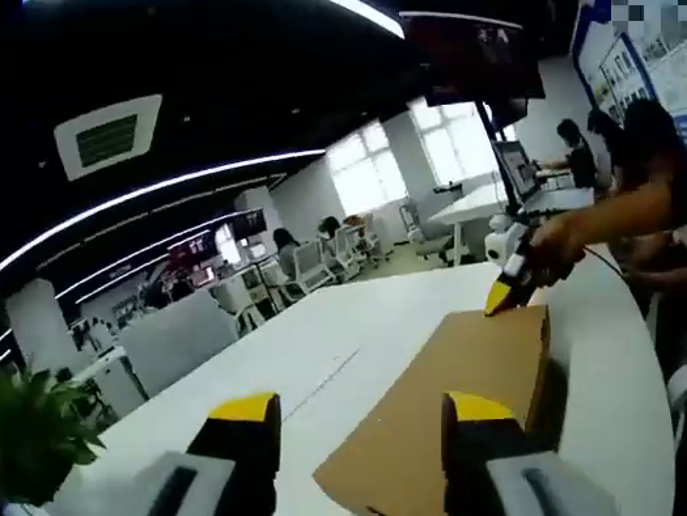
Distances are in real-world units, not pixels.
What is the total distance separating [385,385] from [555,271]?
343mm

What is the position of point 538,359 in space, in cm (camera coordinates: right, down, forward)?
(19.1, 9.6, 20.7)

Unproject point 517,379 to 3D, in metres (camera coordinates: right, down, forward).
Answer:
(0.161, 0.109, 0.199)

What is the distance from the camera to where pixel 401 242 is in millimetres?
5483

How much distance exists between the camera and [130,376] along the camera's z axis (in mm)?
842

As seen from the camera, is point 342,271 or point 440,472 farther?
point 342,271

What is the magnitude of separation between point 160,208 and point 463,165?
233.02 inches

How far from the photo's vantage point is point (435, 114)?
464.4cm

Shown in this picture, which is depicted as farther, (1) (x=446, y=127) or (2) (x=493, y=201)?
(1) (x=446, y=127)

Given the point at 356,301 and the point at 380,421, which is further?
the point at 356,301

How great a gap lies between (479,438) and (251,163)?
5325 mm

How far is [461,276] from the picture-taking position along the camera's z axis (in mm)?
761

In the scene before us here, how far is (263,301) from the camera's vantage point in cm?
452.5

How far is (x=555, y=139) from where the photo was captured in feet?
10.75

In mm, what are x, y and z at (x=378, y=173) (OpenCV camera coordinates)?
(736, -1798, 5639)

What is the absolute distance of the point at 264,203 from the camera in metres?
6.16

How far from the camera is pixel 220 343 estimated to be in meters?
0.99

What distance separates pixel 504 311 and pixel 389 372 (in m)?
0.24

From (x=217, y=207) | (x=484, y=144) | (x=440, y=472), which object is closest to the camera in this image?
(x=440, y=472)

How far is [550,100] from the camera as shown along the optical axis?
3.09 m

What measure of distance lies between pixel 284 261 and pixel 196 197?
138.96 inches

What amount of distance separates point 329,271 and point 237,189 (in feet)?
12.65

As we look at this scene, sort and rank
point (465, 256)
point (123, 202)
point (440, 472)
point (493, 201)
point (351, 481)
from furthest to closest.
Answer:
1. point (123, 202)
2. point (465, 256)
3. point (493, 201)
4. point (351, 481)
5. point (440, 472)
